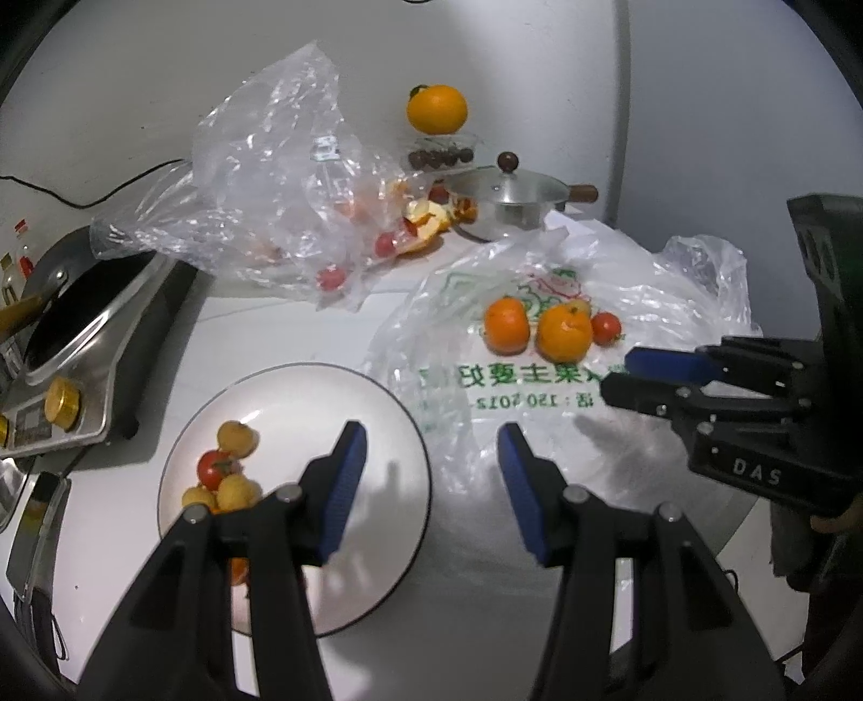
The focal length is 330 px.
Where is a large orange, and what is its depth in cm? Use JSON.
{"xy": [437, 108], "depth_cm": 40.5}
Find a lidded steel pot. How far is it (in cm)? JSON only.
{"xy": [507, 200], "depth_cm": 36.2}
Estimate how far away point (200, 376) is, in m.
0.261
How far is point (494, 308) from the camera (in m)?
0.244
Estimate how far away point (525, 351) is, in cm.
25.7
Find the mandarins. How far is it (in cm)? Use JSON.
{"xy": [506, 325], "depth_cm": 23.8}
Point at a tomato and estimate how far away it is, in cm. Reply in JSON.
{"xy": [213, 467], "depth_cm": 16.1}
